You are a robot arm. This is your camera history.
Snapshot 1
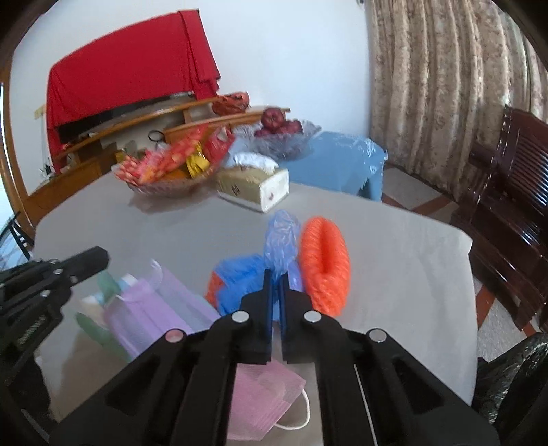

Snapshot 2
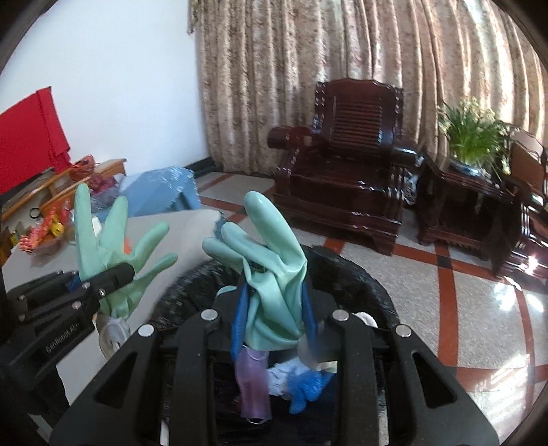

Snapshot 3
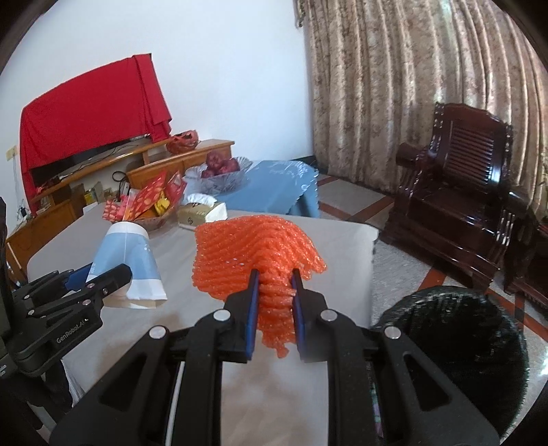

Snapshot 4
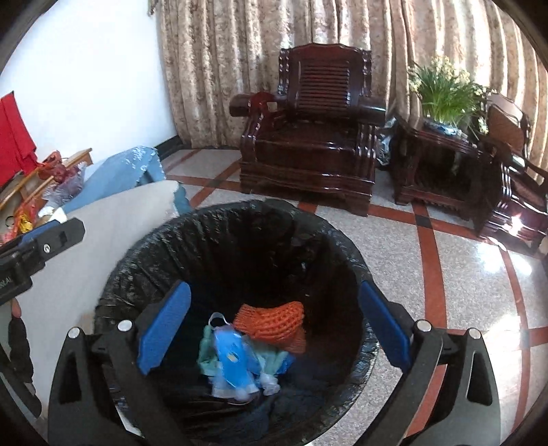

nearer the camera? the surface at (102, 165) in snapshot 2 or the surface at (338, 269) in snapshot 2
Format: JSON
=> {"result": "surface at (338, 269) in snapshot 2"}
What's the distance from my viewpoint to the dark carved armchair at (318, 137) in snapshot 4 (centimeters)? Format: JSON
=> {"result_cm": 108}
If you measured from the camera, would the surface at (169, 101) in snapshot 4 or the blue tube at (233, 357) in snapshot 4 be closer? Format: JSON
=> {"result": "blue tube at (233, 357) in snapshot 4"}
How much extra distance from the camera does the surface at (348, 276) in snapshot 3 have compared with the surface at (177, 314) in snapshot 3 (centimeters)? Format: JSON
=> {"result_cm": 5}
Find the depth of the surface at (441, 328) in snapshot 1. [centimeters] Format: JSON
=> {"result_cm": 16}
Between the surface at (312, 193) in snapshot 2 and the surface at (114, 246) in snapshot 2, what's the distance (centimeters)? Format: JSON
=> {"result_cm": 107}
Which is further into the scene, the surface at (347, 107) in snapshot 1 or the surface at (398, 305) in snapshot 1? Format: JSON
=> {"result": "surface at (347, 107) in snapshot 1"}
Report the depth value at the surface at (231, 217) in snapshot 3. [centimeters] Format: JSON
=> {"result_cm": 57}
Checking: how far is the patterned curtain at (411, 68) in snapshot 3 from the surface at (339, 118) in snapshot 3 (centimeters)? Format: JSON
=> {"result_cm": 95}
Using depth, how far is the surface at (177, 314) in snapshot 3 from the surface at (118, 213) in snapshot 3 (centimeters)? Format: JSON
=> {"result_cm": 39}
